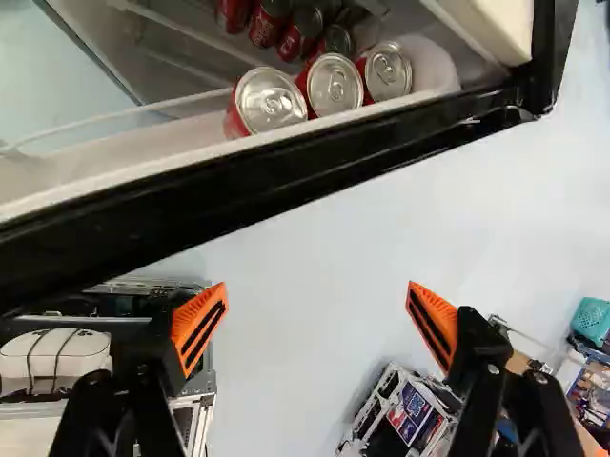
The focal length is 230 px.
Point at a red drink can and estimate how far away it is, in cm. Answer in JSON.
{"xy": [297, 40], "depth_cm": 38.3}
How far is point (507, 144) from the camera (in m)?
1.438
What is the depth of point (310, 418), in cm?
133.3
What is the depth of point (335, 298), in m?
1.186
